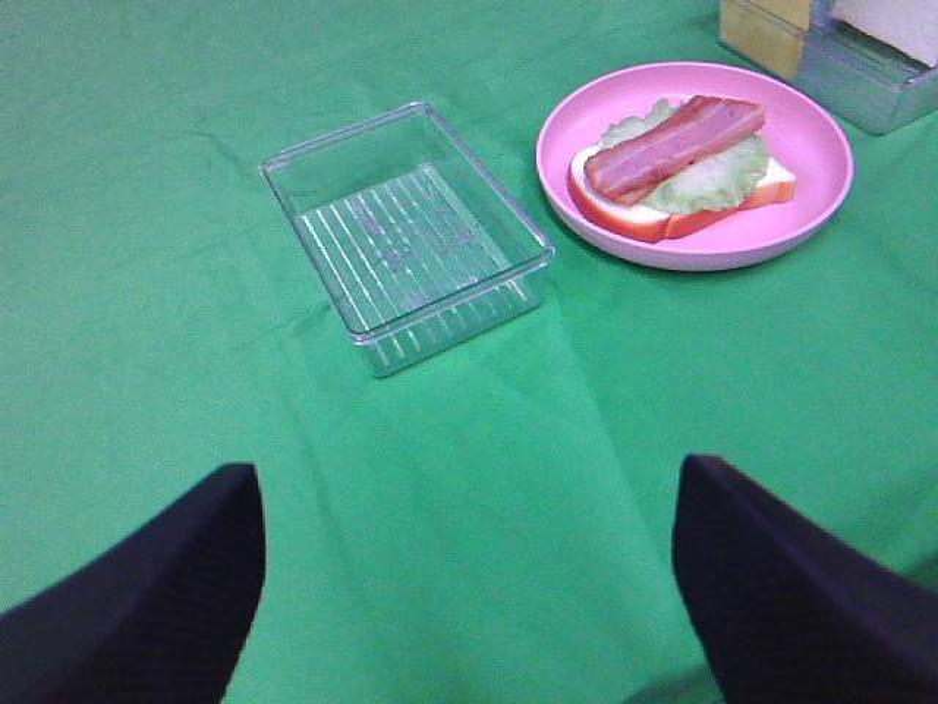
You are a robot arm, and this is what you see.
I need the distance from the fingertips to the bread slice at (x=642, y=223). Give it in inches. 15.2 in
